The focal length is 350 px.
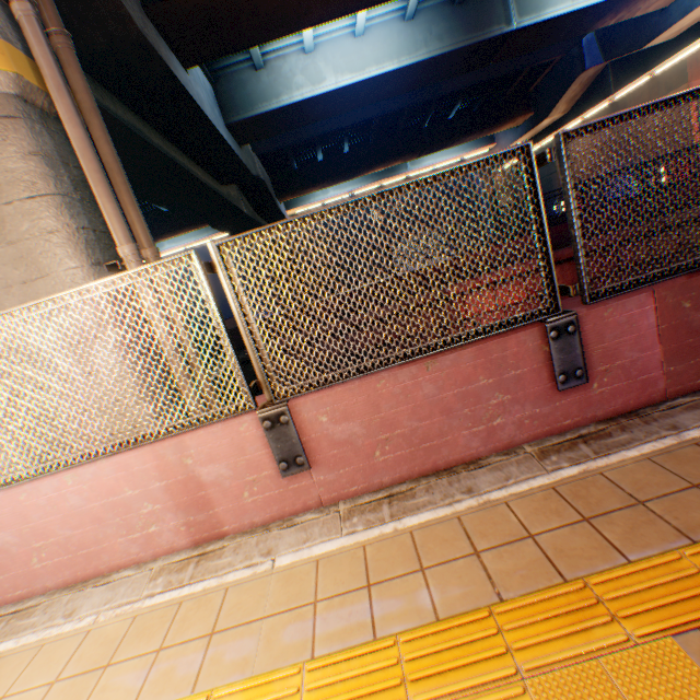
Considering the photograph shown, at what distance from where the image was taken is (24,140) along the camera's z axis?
12.2ft

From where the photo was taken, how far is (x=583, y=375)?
9.05 feet

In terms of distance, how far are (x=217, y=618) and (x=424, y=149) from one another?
26.3 meters

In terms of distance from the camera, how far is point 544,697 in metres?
1.41

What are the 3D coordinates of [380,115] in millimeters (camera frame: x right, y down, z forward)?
(1660, -12945, 19312)

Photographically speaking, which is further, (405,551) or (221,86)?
(221,86)

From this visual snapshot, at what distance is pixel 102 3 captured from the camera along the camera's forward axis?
5750mm

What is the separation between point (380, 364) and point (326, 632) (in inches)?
64.0

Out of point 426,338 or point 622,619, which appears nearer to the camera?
point 622,619

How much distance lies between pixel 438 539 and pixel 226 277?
224 cm

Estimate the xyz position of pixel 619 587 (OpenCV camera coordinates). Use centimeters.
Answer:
(131, 116, 170)

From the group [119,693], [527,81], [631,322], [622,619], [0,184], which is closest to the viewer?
[622,619]

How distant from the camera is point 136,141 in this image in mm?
8617

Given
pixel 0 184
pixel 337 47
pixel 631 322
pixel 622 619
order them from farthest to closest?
pixel 337 47 → pixel 0 184 → pixel 631 322 → pixel 622 619

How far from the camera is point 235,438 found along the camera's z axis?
2807 millimetres

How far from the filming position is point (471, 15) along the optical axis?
11.9 m

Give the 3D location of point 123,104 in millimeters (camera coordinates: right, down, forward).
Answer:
(-5208, -5634, 8031)

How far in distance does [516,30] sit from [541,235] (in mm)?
14689

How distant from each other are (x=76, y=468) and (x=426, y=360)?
9.64 feet

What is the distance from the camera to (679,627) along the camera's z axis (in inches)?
58.7

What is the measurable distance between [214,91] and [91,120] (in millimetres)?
9630

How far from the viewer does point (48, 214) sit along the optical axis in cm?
382

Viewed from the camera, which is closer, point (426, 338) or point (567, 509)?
point (567, 509)
